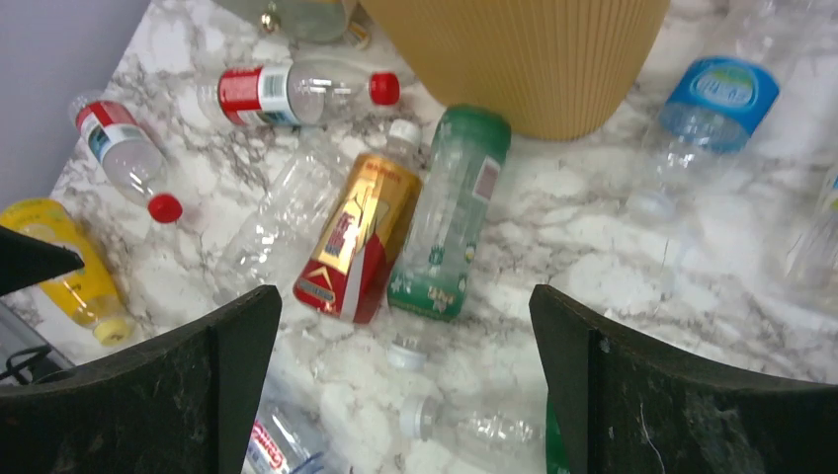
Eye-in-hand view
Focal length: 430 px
Current distance from fingertips to the blue-labelled bottle at <725, 93>, in centimetres?
=> approx. 28.0 cm
